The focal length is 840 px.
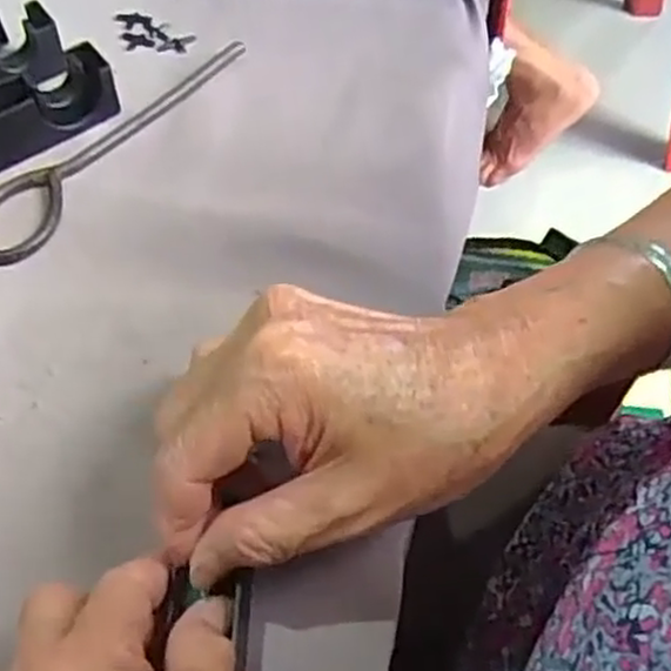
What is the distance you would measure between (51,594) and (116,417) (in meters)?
0.098

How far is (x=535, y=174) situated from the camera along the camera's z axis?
119.8cm

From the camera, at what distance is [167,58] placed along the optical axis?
475 mm

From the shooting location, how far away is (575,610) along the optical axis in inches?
13.22

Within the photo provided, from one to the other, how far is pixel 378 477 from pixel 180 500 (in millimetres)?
59

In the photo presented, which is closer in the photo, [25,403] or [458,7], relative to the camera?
[25,403]

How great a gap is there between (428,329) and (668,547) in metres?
0.131

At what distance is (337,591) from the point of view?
29.1 centimetres

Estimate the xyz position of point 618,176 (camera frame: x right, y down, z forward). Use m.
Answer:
(0.387, -0.213, 1.203)

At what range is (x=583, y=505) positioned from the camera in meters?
0.402

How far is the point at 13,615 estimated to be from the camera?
28.7 cm

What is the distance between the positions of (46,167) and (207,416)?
23.6 centimetres

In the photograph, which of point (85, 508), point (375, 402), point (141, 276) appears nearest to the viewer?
point (375, 402)

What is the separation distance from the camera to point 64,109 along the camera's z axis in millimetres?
429

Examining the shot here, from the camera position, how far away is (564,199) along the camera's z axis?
1200 millimetres

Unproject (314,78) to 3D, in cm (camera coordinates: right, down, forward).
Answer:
(-1.2, -13.4, 46.1)

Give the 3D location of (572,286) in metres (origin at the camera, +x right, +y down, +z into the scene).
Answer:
(0.078, -0.015, 0.283)

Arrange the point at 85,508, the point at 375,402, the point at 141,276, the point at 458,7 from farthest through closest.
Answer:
the point at 458,7, the point at 141,276, the point at 85,508, the point at 375,402

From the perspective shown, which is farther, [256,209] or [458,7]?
[458,7]

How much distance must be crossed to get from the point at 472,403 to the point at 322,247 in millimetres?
161

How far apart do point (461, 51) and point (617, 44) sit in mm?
1041

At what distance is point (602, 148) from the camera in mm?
1208

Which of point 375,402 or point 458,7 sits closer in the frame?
point 375,402
